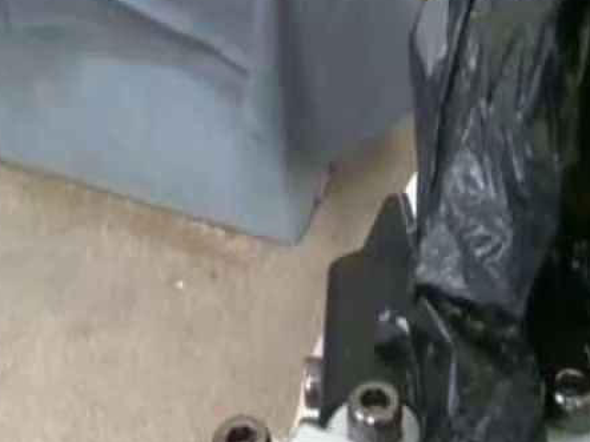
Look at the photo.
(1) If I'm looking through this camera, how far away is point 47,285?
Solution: 626 millimeters
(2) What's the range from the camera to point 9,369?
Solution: 584 millimeters
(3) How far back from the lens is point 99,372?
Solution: 568 millimeters
